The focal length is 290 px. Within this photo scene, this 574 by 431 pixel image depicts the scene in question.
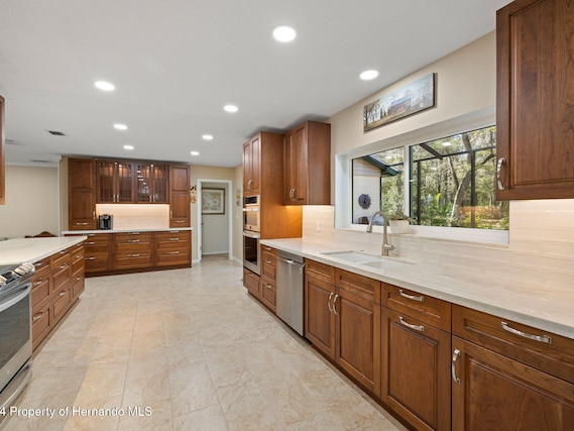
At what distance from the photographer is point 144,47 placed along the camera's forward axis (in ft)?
6.56

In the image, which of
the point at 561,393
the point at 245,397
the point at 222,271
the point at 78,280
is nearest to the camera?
the point at 561,393

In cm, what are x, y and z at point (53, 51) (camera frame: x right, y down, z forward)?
(-164, -115, 206)

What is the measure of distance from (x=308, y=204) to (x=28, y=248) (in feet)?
9.63

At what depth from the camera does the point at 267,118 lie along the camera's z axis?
352 centimetres

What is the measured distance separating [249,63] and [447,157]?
5.72ft

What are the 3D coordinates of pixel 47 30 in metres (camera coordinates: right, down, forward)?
(-1.48, -1.14, 1.81)

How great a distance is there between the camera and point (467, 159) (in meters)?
2.18

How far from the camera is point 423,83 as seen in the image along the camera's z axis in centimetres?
224

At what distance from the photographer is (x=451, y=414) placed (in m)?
1.38

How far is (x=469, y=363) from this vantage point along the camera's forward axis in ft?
4.29

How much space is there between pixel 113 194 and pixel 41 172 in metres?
2.50

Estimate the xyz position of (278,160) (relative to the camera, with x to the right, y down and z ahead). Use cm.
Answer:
(-11, -75, 396)

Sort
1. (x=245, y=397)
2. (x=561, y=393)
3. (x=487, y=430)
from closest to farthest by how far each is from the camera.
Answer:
1. (x=561, y=393)
2. (x=487, y=430)
3. (x=245, y=397)

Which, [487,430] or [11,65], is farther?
[11,65]

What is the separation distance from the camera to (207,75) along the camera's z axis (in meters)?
2.41

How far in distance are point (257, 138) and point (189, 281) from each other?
9.73ft

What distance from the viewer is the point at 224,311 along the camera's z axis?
12.2 ft

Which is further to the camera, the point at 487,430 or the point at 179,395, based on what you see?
the point at 179,395

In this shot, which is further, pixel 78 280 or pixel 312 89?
pixel 78 280

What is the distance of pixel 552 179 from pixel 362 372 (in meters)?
1.58

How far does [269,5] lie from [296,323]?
8.53 ft

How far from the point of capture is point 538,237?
156 centimetres
